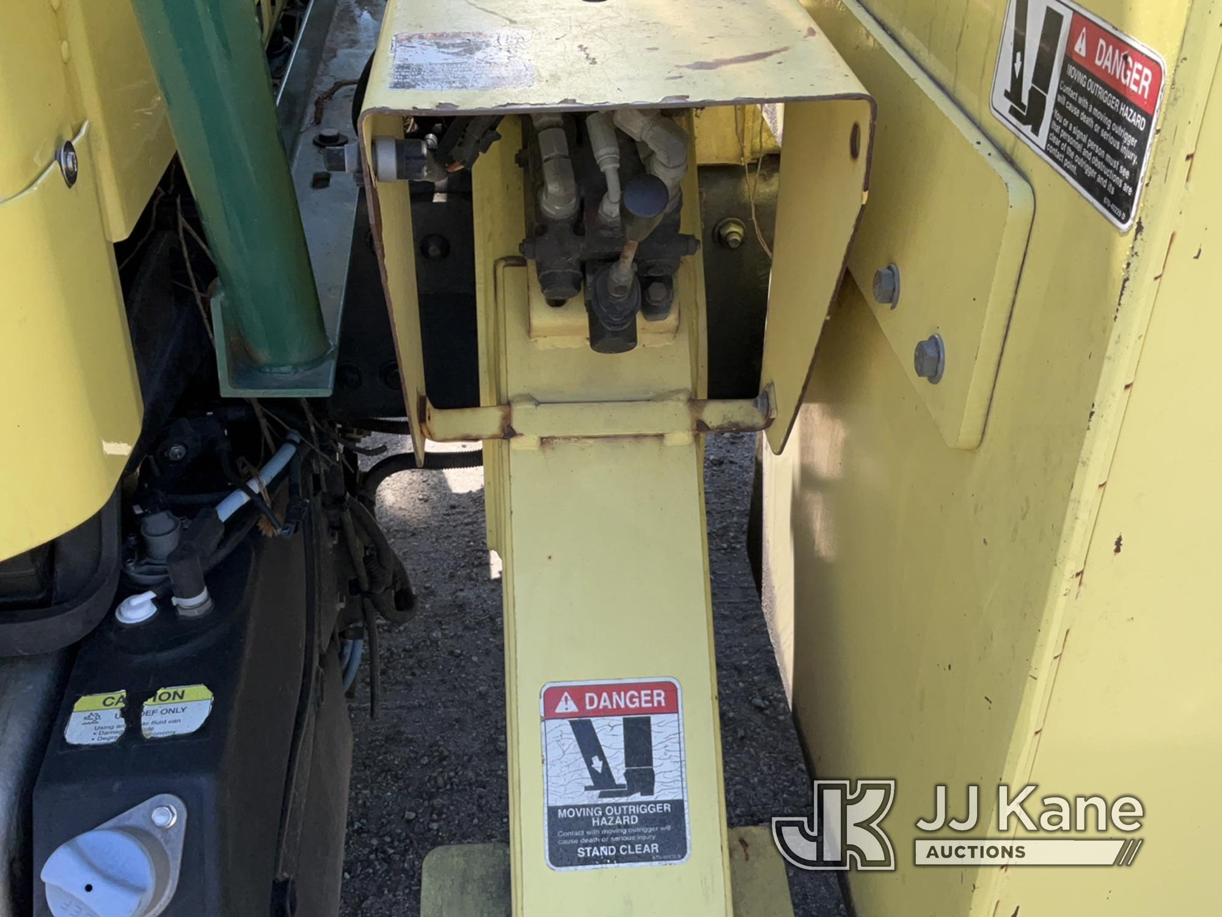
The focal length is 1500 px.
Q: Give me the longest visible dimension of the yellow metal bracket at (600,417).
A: 0.30 m
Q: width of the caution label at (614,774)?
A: 0.11 m
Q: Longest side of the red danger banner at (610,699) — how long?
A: 0.11 m
